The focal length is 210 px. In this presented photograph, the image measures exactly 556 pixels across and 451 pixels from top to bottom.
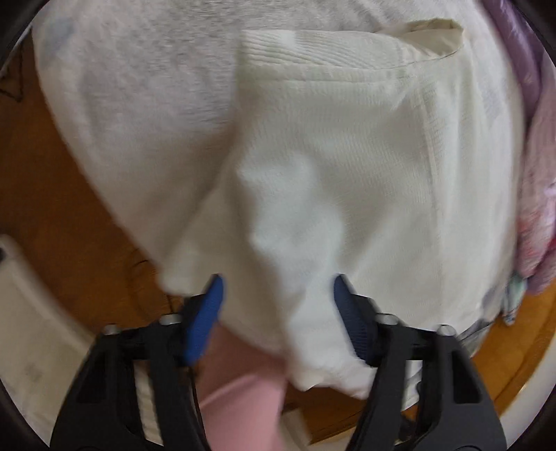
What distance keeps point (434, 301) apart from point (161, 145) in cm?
35.2

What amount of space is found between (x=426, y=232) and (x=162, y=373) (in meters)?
0.23

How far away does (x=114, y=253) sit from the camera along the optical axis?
30.60 inches

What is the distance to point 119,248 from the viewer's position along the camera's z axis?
780mm

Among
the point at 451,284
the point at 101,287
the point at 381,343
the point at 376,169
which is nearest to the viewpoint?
the point at 381,343

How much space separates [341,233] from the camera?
0.505ft

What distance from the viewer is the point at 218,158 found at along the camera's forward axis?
13.5 centimetres

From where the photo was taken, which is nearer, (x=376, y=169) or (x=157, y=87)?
(x=157, y=87)

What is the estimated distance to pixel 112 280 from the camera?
80.8 cm

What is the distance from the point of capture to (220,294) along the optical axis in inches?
4.08

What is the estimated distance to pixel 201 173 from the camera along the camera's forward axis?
0.14 m

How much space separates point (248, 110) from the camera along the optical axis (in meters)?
0.11

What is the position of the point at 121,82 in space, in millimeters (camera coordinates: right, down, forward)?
(-106, -95, 92)

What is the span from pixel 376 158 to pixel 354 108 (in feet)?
0.13

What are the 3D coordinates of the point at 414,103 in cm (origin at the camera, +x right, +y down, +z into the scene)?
(11.8, -10.1, 13.4)

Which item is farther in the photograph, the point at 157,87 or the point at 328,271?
the point at 328,271

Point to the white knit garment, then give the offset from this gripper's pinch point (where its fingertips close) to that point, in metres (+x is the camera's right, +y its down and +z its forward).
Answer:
(347,166), offset (0.048, -0.072, 0.004)

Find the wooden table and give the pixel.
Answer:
[69,222]

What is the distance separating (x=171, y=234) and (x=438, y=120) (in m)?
0.26
